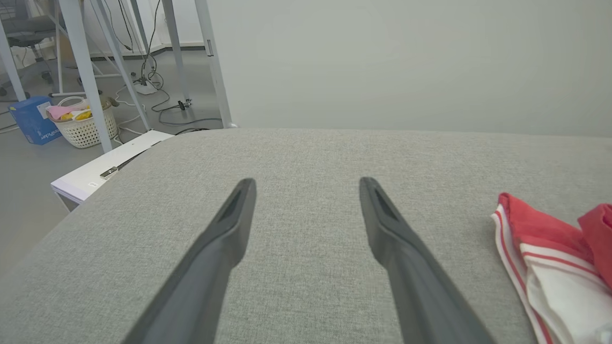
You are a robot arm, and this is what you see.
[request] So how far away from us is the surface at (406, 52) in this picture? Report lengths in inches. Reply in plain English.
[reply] Approximately 21.3 inches.
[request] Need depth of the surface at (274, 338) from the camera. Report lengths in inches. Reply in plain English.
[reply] Its depth is about 6.9 inches.
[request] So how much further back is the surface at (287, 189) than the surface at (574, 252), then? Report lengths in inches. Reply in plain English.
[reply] The surface at (287, 189) sits 4.3 inches further back.
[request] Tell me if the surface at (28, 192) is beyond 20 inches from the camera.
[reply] yes
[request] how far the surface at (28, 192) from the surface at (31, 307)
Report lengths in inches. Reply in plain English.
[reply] It's about 47.3 inches.
